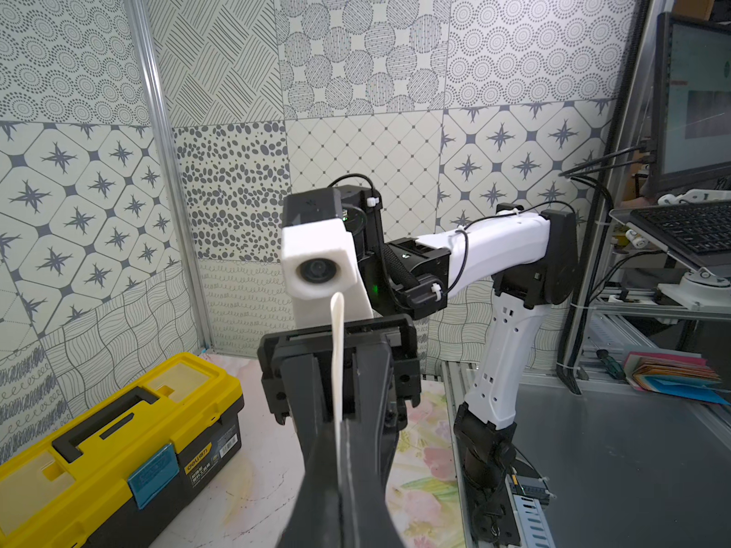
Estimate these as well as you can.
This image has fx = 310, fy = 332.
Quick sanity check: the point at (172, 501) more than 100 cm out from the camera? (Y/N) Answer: N
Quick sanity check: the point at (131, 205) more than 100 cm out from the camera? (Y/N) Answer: N
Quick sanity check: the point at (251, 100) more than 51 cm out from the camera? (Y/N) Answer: Y
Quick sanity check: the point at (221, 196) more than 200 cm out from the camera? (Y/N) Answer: N
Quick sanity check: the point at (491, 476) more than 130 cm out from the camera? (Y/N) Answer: N
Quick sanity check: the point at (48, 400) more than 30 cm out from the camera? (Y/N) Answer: Y
